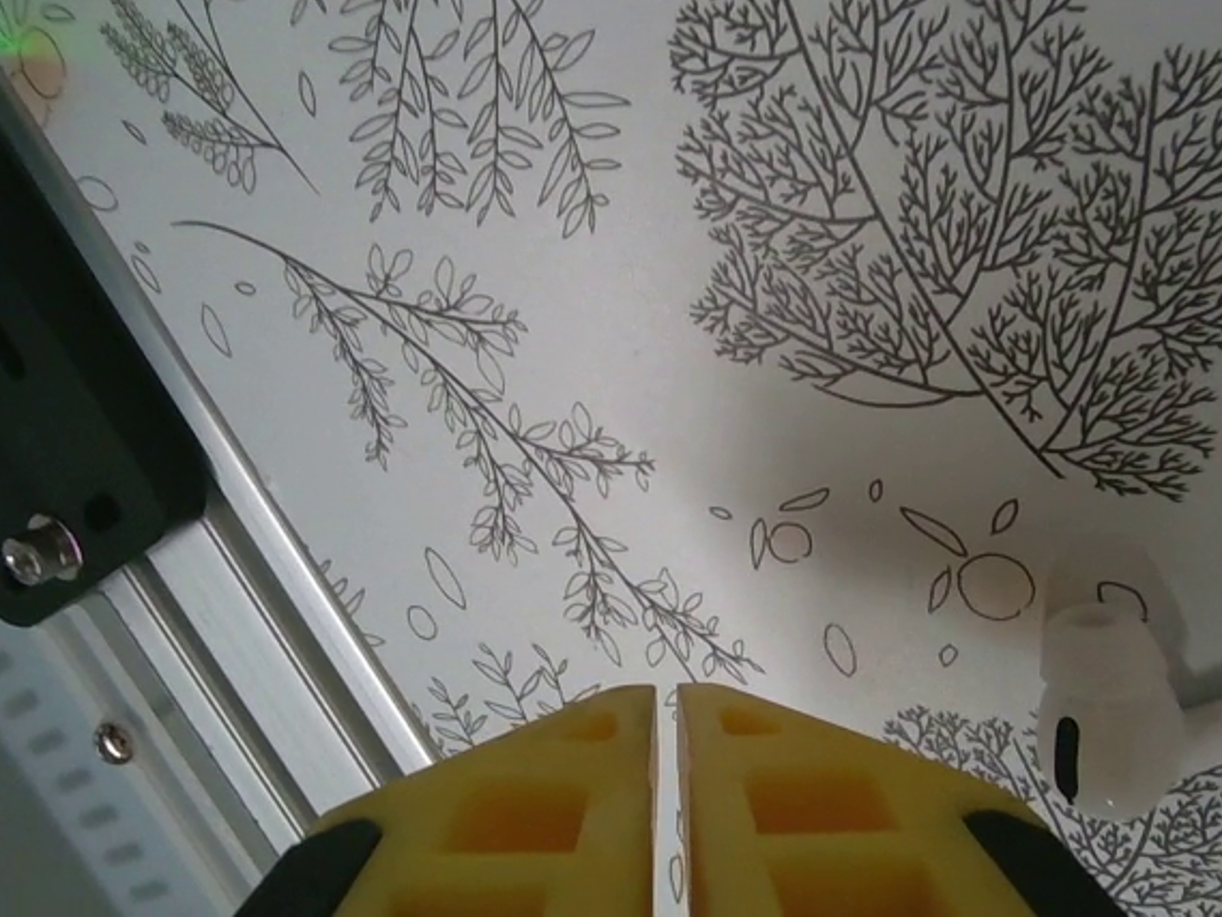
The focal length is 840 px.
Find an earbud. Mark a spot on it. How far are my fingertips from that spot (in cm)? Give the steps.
Where the fingertips would meet: pixel (667, 720), depth ≈ 9.3 cm
Earbud: pixel (1111, 722), depth ≈ 9.0 cm
Forward = object depth − fingertip depth = 9.0 − 9.3 = -0.3 cm
Right of the fingertips ≈ 4.8 cm
Down from the fingertips ≈ -0.1 cm
Distance = √(forward² + right² + down²) = √((-0.3)² + 4.8² + (-0.1)²) = 4.8 cm
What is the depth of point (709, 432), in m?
0.111
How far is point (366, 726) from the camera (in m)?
0.156
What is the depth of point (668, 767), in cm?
9.1
